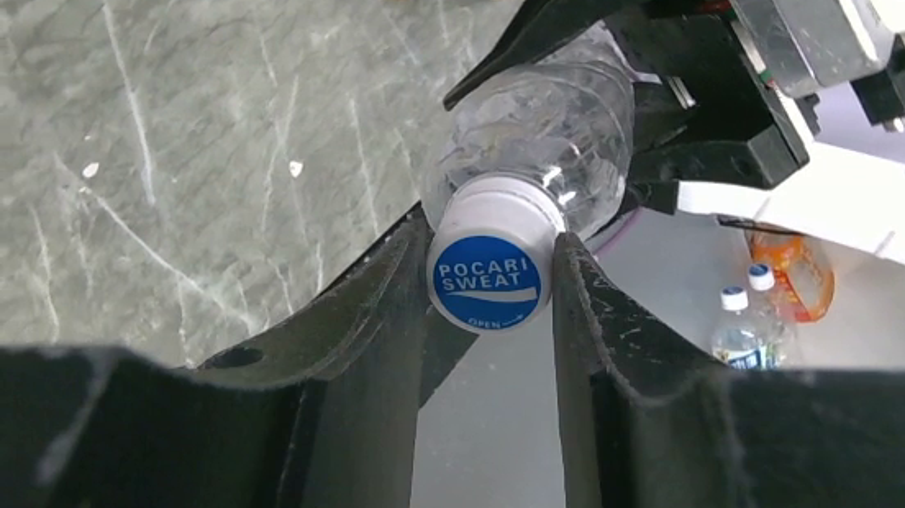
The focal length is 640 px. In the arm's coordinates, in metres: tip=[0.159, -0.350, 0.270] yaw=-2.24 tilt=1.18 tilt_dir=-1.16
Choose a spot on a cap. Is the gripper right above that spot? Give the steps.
Cap: at (489, 258)
Spot straight below the gripper: (123, 217)
Gap right in the picture ≈ -0.008 m, after correcting for the viewing angle (in raw pixels, the point is right of the landing spot)
Gap up in the picture ≈ -0.004 m
Picture right, in the arm's axes = (cos(yaw), sin(yaw)) = (cos(-2.24), sin(-2.24)) = (-0.620, -0.784)
Picture up, in the arm's axes = (-sin(yaw), cos(yaw)) = (0.784, -0.620)
Move = gap right × picture right + gap up × picture up = -0.008 × (-0.620, -0.784) + (-0.004) × (0.784, -0.620) = (0.002, 0.009) m
Target = tip + move = (0.159, -0.350) + (0.002, 0.009) = (0.161, -0.341) m
Distance to move = √(0.002² + 0.009²) = 0.009 m
Lined up (within 0.02 m)? 0.009 < 0.02, so yes
